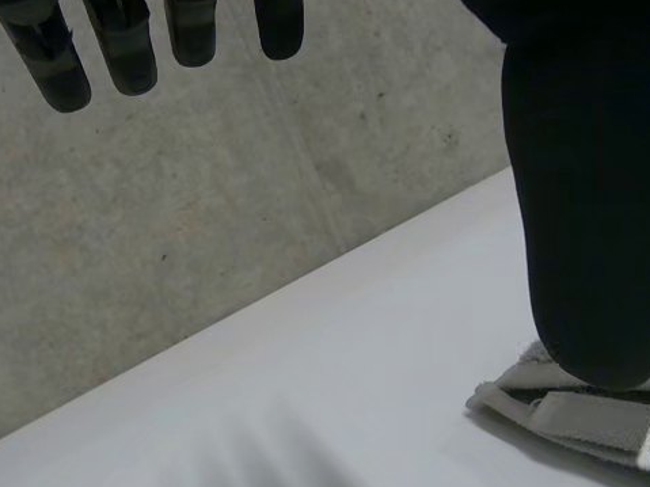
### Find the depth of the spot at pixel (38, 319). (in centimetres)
57.2 centimetres

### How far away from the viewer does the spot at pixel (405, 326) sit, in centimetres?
42.4 centimetres

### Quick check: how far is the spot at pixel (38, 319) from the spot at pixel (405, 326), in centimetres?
41.0 centimetres

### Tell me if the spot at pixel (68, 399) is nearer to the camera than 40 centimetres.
no

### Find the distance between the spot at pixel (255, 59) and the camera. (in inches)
25.5 inches

